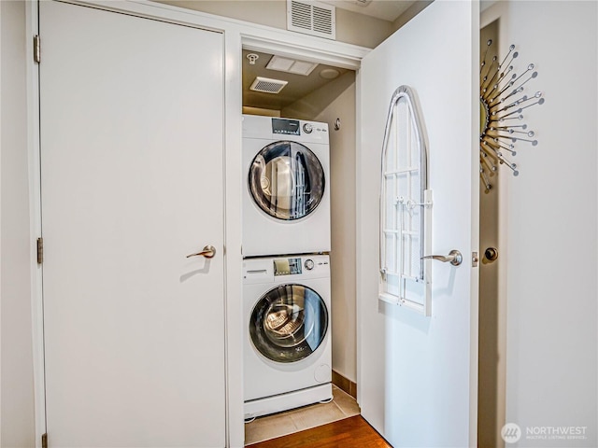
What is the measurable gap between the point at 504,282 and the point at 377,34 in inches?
62.5

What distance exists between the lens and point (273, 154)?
2.17m

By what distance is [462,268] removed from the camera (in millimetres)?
1349

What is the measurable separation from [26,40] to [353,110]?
1.74m

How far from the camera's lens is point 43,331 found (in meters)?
1.48

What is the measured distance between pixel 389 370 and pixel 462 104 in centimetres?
133

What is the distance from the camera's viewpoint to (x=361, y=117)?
6.84 ft

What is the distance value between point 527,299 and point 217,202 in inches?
56.0

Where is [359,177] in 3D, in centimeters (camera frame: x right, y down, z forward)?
(38, -29, 218)

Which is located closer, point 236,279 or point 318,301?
point 236,279

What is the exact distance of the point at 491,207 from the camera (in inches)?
60.2

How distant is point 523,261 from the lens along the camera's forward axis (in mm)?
1397

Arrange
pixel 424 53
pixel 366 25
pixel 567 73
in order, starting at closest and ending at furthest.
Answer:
pixel 567 73 → pixel 424 53 → pixel 366 25

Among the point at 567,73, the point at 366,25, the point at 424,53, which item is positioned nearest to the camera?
the point at 567,73

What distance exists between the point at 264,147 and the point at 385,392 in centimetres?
155

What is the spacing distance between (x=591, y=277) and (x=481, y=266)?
17.0 inches

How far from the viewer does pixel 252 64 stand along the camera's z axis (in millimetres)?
2289

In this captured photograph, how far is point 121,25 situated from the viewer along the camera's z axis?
61.9 inches

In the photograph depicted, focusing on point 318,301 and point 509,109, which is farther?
point 318,301

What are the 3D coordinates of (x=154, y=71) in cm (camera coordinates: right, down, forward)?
(-67, -71, 162)

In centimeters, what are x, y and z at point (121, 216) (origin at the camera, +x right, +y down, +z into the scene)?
(-80, -4, 159)

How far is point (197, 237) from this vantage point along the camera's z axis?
1.71 m

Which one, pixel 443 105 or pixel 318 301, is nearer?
pixel 443 105
